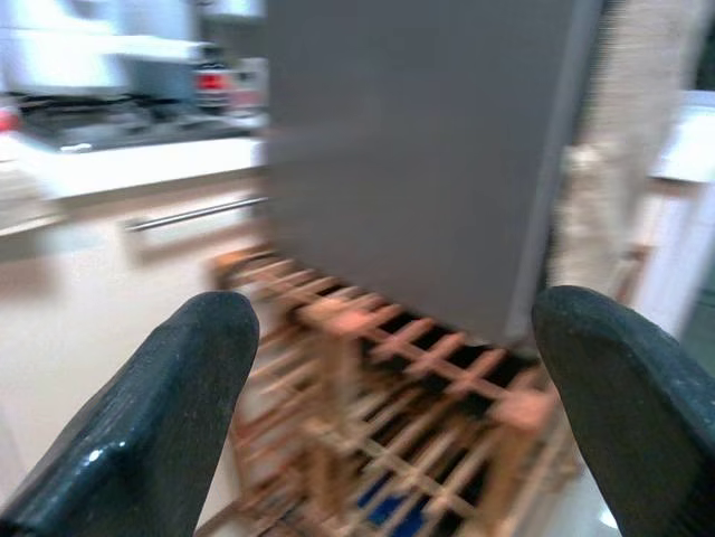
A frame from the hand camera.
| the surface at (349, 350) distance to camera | 0.52 m |
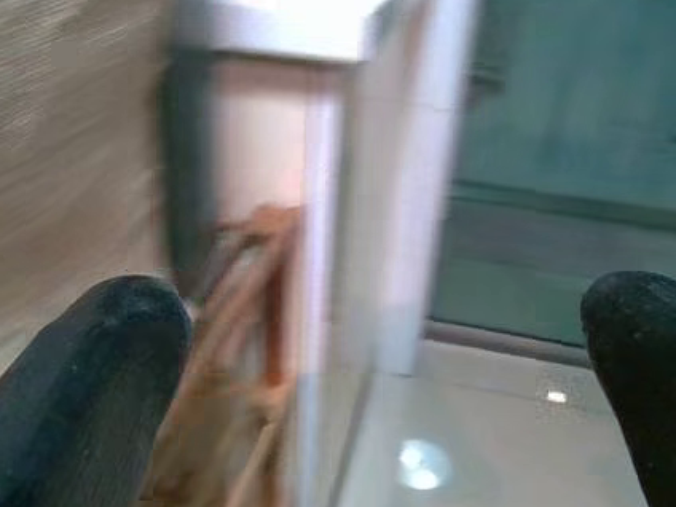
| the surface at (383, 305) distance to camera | 1.07 m |
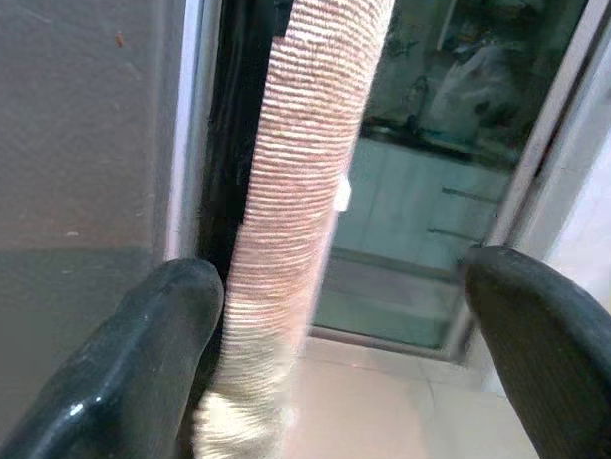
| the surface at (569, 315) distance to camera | 0.07 m |
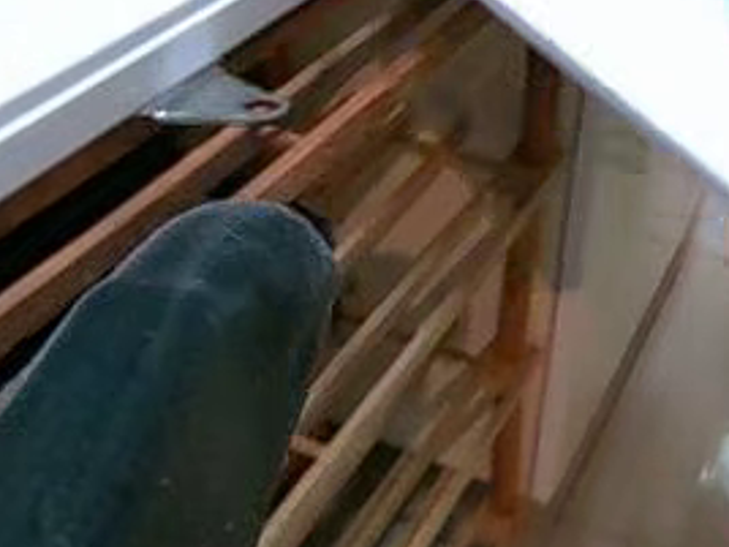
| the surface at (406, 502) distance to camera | 0.78 m |
